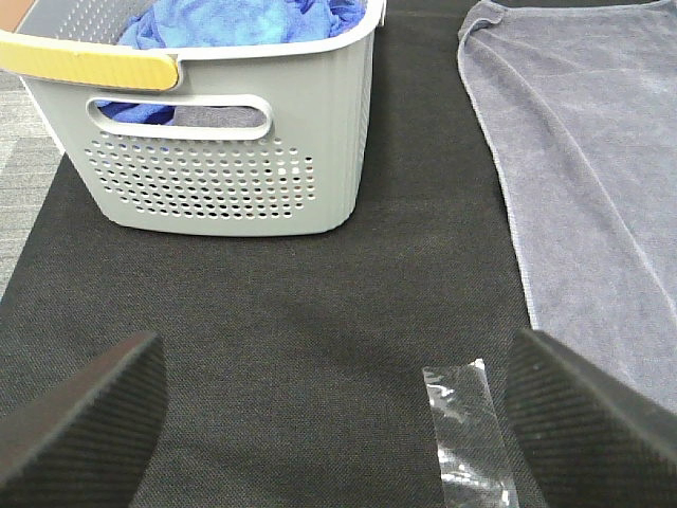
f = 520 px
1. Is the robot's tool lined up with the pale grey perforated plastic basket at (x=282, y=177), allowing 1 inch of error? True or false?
False.
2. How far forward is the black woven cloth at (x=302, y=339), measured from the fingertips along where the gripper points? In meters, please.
0.238 meters.
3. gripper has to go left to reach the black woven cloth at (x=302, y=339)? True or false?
True.
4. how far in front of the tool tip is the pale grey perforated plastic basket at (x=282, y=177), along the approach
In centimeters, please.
27.6 centimeters.
